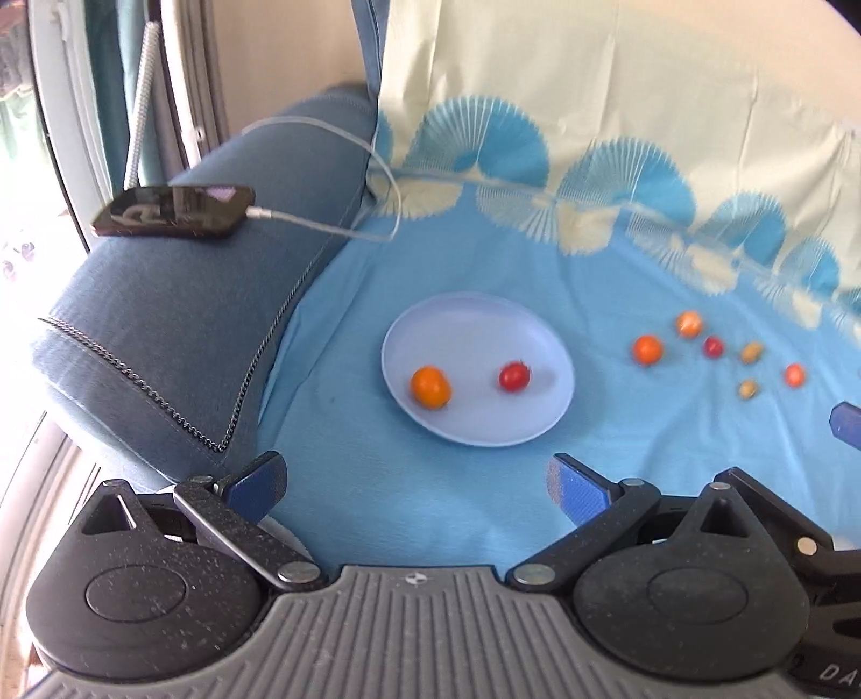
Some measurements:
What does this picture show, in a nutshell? It shows a gripper above a blue patterned cloth with a plate, some small round colorful items and a phone on a padded armrest.
The orange fruit at (429, 387) width? Use a full sentence. To grasp the orange fruit at (429, 387), the gripper must open about 0.042 m.
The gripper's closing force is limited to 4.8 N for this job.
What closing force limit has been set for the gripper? The closing force limit is 4.8 N.
I want to know how far the red tomato at (514, 375) is from the plate at (474, 430). Use a full sentence. Measured point to point, the red tomato at (514, 375) and the plate at (474, 430) are 0.069 m apart.
What depth would a depth sensor at the camera report for the red tomato at (514, 375)? Tell me briefly. The red tomato at (514, 375) sits 0.386 m from the camera.
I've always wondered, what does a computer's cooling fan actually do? It moves air through the computer to carry heat away from its parts.
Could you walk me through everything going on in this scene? A dark gripper reaches over a blue cloth where a pale plate holds one orange and one red fruit-like item. More small round items in red, orange and brownish tones are scattered to the right of the plate. On the left, a phone with a white cable plugged in rests on a padded blue armrest, and the cloth has a fan-like pattern toward the back.
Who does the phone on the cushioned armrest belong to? The photo can't tell me who owns that phone.
